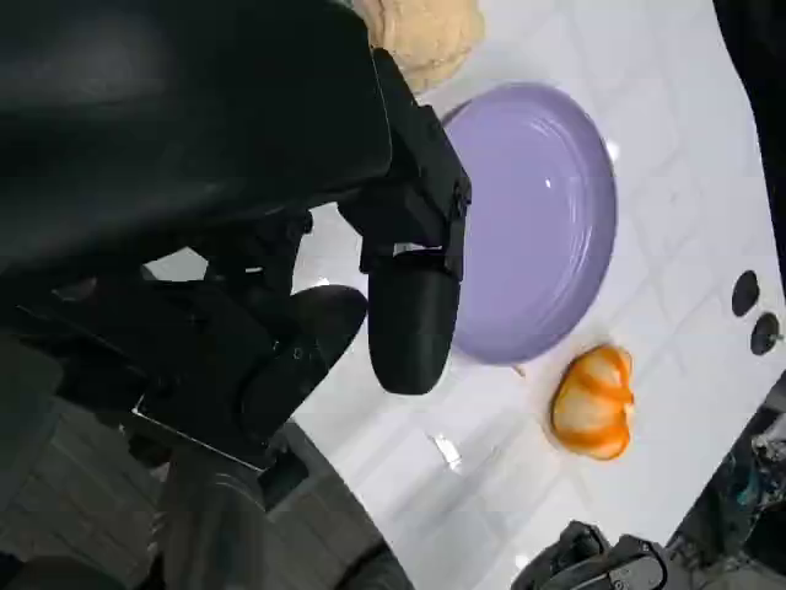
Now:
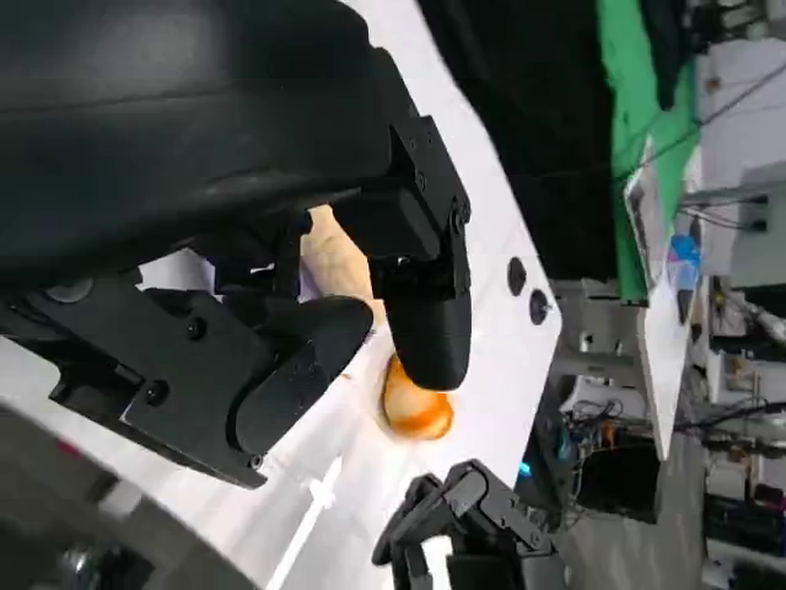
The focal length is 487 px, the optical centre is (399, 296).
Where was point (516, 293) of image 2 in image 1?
[739, 314]
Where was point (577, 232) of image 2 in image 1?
out of view
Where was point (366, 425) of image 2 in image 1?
[527, 427]
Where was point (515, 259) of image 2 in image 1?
[748, 274]
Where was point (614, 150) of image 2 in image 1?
out of view
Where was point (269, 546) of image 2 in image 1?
[409, 519]
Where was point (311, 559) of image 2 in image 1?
[445, 542]
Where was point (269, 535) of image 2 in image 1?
[412, 509]
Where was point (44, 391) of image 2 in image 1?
hidden
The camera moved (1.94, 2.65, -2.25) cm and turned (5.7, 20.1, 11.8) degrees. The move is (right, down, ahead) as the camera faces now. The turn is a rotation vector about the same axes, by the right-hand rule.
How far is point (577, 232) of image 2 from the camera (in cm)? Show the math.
In image 1: out of view, so can't triangulate
Depth by eye: about 95.9 cm
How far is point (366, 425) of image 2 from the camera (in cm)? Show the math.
In image 1: (527, 427)
Lens distortion: small
Without the rotation = (527, 427) rotated by (-5.7, -20.1, -11.8) degrees = (384, 463)
Parallax in y = 463 - 425 = 38 px
Pixels from centre = 463 - 296 = 167 px
Depth = (focal length * move down - pixels from centre * move ahead) / parallax = (487 * 2.65 - 167 * (-2.25)) / 38 = (1290.55 - (-375.75)) / 38 = 1666.3 / 38 = 43.9 cm
